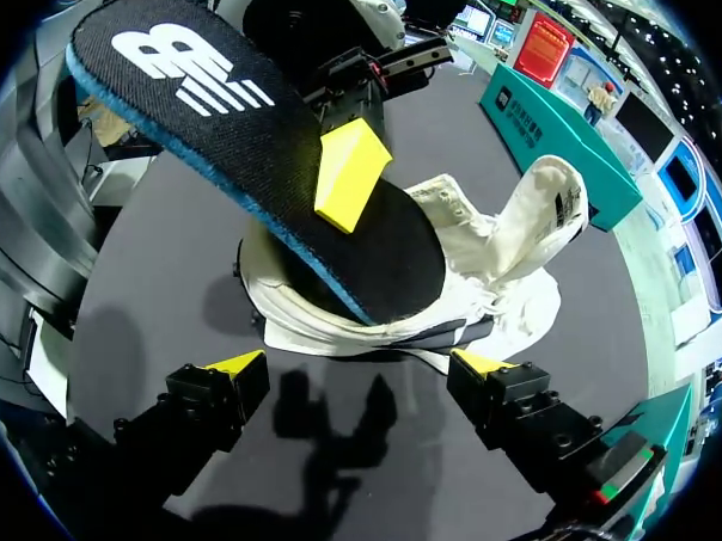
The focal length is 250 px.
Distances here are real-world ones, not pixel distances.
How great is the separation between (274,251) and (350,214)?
0.053 m

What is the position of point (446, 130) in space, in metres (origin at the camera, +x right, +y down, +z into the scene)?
(0.156, -0.252, 0.391)

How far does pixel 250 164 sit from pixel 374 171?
0.050 metres

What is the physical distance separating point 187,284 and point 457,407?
273mm

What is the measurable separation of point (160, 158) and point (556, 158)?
1.523 feet

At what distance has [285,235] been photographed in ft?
0.243

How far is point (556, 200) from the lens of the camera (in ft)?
0.375

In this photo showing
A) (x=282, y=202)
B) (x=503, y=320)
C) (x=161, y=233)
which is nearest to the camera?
(x=282, y=202)

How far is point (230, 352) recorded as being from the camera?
18.3 centimetres

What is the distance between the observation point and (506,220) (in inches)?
5.93

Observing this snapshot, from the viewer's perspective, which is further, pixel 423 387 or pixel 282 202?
pixel 423 387

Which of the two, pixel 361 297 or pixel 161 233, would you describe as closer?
pixel 361 297

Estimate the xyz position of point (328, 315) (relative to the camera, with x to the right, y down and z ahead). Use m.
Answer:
(-0.017, 0.023, 0.127)

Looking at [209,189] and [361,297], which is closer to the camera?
[361,297]

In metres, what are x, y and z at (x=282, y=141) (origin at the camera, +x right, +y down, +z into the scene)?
(-0.026, -0.043, 0.074)

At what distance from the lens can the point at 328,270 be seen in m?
0.087

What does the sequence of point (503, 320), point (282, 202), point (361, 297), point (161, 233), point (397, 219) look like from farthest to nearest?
point (161, 233) → point (503, 320) → point (397, 219) → point (361, 297) → point (282, 202)

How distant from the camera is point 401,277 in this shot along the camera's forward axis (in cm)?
12.8

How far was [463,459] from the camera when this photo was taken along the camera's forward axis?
167 mm

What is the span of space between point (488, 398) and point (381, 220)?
90 millimetres

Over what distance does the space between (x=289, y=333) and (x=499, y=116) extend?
1.925 feet

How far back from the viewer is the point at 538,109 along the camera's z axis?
0.981 ft

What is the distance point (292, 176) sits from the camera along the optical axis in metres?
0.076
